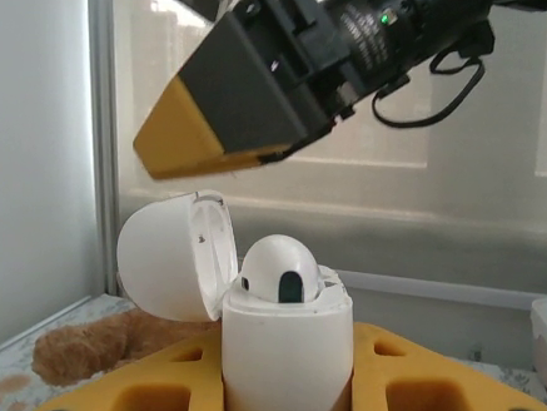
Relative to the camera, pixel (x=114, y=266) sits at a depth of 92.7 centimetres.
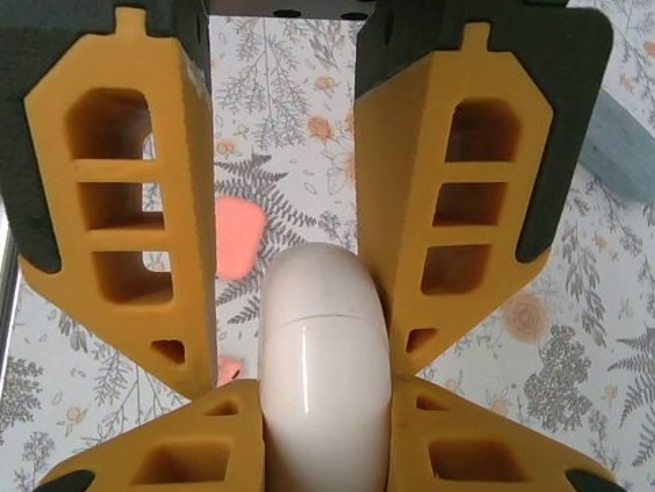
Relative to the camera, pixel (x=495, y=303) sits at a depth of 9.2 centimetres.
